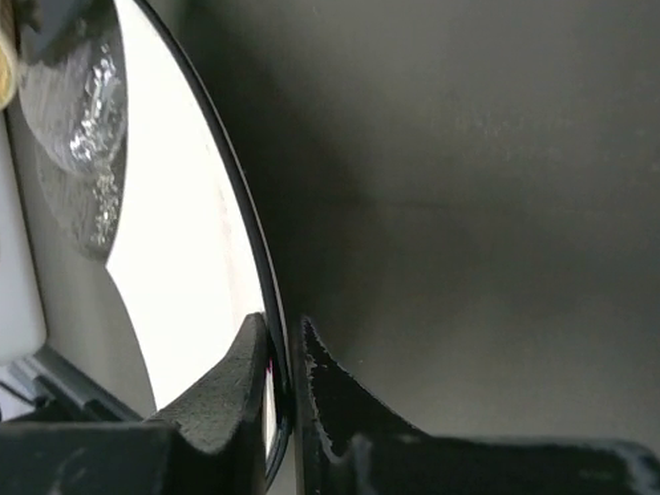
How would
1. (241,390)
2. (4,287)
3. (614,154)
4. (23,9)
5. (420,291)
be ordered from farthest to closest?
(4,287) → (23,9) → (420,291) → (614,154) → (241,390)

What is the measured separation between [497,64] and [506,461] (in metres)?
0.140

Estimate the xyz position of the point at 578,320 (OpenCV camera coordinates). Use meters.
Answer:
(0.070, 0.021, 0.150)

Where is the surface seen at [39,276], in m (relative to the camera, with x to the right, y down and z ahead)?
(-0.313, 0.031, 0.538)

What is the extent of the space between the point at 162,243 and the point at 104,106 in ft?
0.289

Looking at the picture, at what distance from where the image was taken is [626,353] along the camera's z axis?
0.142 meters

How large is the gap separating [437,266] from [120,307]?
0.293 metres

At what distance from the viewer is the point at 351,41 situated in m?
0.187

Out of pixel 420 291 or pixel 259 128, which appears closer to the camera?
pixel 420 291

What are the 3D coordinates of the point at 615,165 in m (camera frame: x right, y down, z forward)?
(0.072, -0.021, 0.136)

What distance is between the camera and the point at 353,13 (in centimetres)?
18.3

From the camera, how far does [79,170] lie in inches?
13.50

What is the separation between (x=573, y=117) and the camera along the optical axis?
14.0 centimetres

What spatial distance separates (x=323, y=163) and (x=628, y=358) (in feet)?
0.403

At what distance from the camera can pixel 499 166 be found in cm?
15.7

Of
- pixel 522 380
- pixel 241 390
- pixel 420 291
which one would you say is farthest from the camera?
pixel 420 291

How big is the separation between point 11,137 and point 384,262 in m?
0.481

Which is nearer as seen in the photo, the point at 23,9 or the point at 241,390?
the point at 241,390

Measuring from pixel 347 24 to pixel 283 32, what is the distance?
3.4cm

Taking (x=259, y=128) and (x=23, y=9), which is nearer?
(x=259, y=128)

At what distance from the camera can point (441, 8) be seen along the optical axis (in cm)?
16.0

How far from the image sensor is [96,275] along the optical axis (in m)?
0.416

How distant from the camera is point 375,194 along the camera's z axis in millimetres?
193
